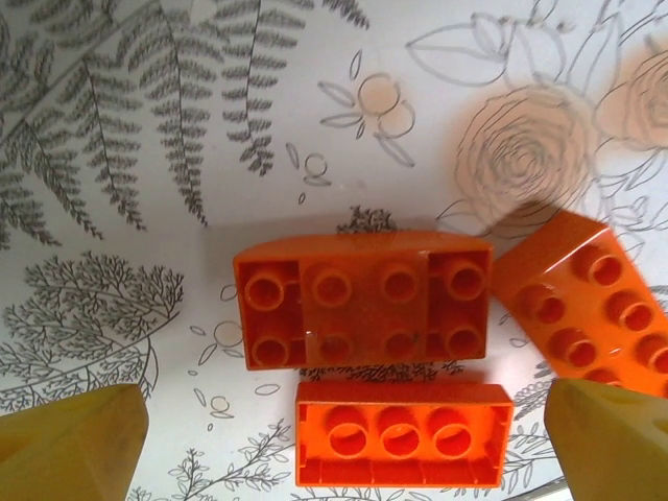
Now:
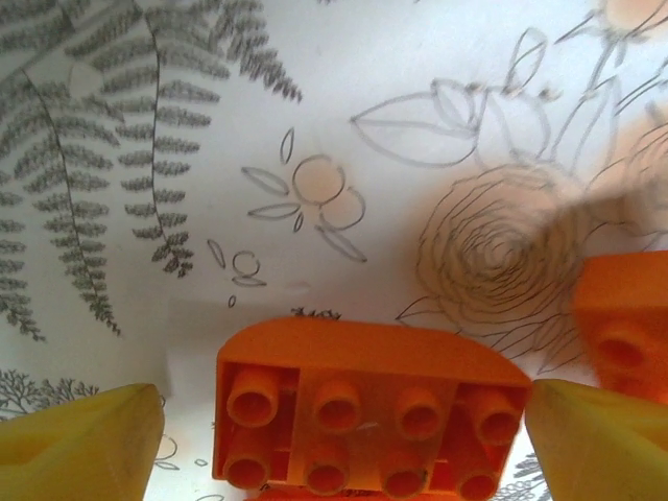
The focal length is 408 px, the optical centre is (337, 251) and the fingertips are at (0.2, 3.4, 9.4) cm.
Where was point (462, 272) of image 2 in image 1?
[493, 179]
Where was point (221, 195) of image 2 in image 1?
[301, 105]
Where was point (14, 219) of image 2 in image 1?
[134, 122]
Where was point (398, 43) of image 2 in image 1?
out of view
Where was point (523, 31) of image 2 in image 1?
out of view
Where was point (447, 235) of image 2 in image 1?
[480, 145]
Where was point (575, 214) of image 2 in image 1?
[586, 130]
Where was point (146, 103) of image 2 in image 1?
[248, 27]
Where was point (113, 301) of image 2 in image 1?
[204, 195]
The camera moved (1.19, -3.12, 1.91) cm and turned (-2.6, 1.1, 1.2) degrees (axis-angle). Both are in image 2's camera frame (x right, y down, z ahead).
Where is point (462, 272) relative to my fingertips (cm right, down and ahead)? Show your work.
Same point in image 1: (493, 179)
Lens distortion: small
Without the rotation = (493, 179) rotated by (2.6, -1.1, -1.2) degrees = (484, 157)
Shift in y = 157 - 272 = -115 px
Pixels from centre = 157 - 251 = -94 px
Depth = (focal length * move down - pixels from centre * move ahead) / shift = (408 * (-3.12) - (-94) * 1.91) / (-115) = (-1272.96 - (-179.54)) / (-115) = -1093.42 / (-115) = 9.5 cm
Right of the camera = (x - centre x) * depth / focal length = (462 - 337) * 9.5 / 408 = 2.9 cm
Down from the camera = (y - centre y) * depth / focal length = (272 - 251) * 9.5 / 408 = 0.5 cm
Offset = (right, down, depth) - fingertips = (2.9, 0.5, 9.5) - (0.2, 3.4, 9.4) = (2.7, -2.9, 0.1) cm
Between the fingers? no
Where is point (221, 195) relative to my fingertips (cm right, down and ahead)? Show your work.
Same point in image 1: (301, 105)
Lens distortion: small
Without the rotation = (301, 105) rotated by (2.6, -1.1, -1.2) degrees = (289, 84)
Shift in y = 84 - 195 = -111 px
Pixels from centre = 84 - 251 = -167 px
Depth = (focal length * move down - pixels from centre * move ahead) / shift = (408 * (-3.12) - (-167) * 1.91) / (-111) = (-1272.96 - (-318.97)) / (-111) = -953.99 / (-111) = 8.6 cm
Right of the camera = (x - centre x) * depth / focal length = (221 - 337) * 8.6 / 408 = -2.4 cm
Down from the camera = (y - centre y) * depth / focal length = (195 - 251) * 8.6 / 408 = -1.2 cm
Offset = (right, down, depth) - fingertips = (-2.4, -1.2, 8.6) - (0.2, 3.4, 9.4) = (-2.6, -4.6, -0.8) cm
Between the fingers? no
